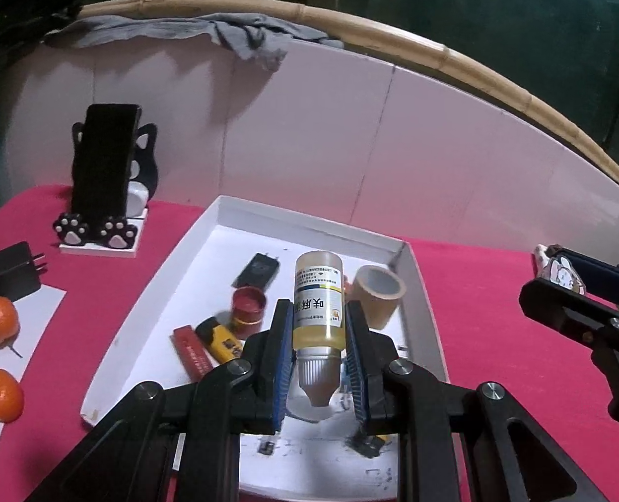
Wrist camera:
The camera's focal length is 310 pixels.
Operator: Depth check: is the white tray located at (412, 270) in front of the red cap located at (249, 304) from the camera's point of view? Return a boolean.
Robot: false
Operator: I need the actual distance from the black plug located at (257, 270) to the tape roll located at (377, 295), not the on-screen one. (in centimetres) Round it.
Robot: 12
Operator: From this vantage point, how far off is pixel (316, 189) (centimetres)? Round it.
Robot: 41
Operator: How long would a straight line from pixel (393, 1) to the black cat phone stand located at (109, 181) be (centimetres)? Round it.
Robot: 52
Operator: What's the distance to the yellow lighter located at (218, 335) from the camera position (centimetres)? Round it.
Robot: 23
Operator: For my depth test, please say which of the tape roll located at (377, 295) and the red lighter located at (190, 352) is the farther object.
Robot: tape roll
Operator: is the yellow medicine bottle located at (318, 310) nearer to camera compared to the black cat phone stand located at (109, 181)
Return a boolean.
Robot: true
